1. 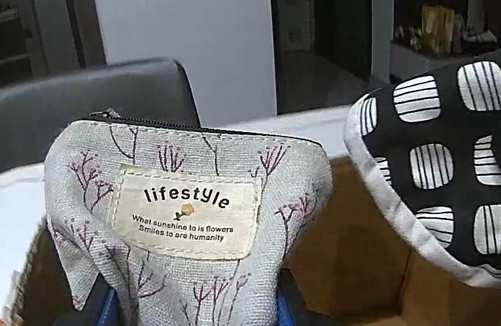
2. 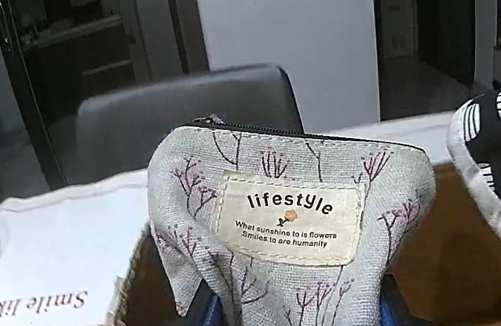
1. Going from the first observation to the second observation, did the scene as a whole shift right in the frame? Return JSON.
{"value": "yes"}
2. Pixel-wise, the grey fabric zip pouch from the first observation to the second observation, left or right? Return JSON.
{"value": "right"}
